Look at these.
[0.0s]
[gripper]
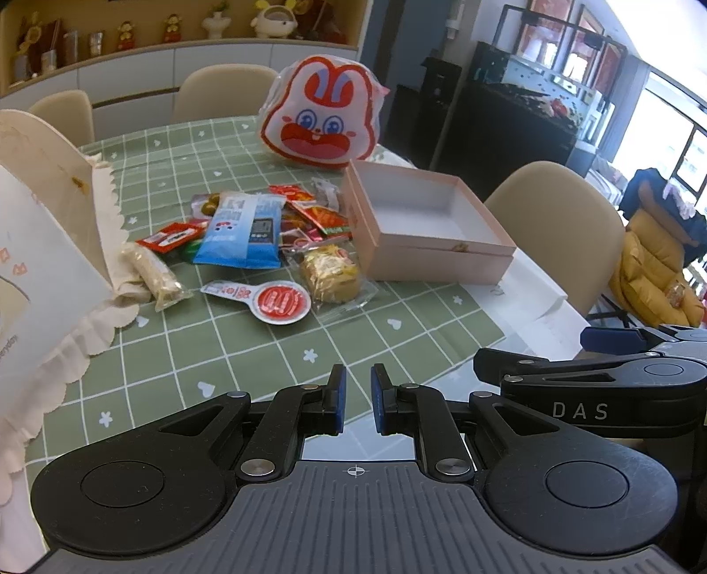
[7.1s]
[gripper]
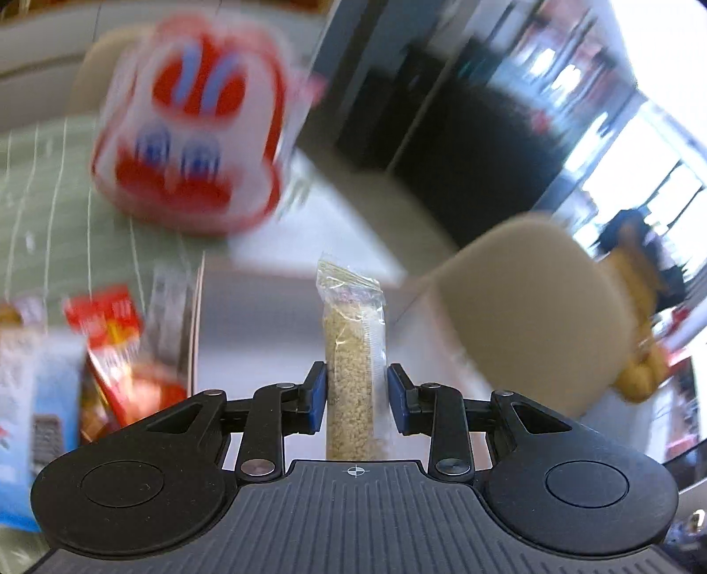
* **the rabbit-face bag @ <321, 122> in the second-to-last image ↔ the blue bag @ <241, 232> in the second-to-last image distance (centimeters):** 28
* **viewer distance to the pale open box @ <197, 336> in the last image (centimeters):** 18
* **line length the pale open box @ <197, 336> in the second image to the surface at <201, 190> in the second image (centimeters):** 15
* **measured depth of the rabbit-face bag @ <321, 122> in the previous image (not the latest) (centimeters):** 51
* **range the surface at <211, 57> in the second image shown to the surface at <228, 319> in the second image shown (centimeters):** 21
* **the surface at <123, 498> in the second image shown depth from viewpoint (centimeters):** 4
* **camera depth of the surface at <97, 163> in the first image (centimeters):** 47
